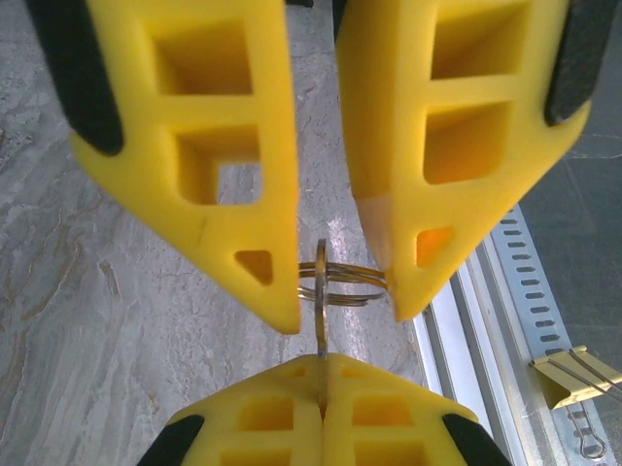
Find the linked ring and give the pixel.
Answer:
[355,277]

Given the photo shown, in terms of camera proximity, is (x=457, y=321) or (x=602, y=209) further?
(x=602, y=209)

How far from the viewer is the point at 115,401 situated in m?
0.212

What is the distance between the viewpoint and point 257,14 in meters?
0.039

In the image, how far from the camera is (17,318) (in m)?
0.217

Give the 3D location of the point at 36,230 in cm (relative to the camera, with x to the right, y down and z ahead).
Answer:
(-17.6, -0.2, 23.8)

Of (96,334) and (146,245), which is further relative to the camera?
(146,245)

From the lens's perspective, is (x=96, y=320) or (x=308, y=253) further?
(x=308, y=253)

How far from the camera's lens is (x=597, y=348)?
0.971 ft

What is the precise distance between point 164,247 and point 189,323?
54 millimetres

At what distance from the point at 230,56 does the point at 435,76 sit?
32 millimetres

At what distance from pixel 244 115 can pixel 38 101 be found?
31.2cm

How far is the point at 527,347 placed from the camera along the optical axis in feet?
0.928

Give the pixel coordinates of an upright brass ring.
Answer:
[321, 292]

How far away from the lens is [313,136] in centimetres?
31.6

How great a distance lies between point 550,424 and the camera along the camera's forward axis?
26.3 centimetres

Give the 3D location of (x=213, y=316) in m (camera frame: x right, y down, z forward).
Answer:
(-0.065, 0.053, 0.241)

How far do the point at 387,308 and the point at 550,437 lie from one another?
0.464 feet

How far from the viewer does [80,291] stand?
230 millimetres
